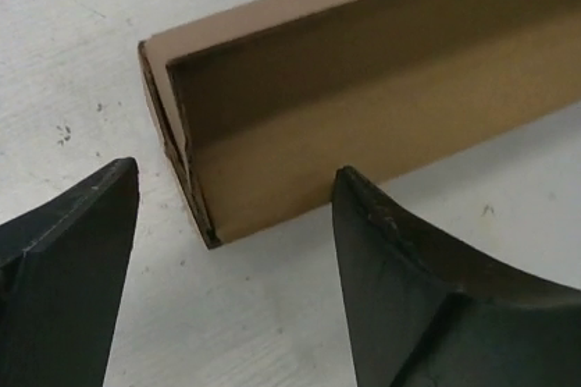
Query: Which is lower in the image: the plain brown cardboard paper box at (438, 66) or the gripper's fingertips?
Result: In the image, the gripper's fingertips appear lower than the plain brown cardboard paper box at (438, 66).
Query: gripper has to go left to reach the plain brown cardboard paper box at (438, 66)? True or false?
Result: false
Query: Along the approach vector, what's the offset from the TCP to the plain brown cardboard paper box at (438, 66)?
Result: 2.4 in or so.
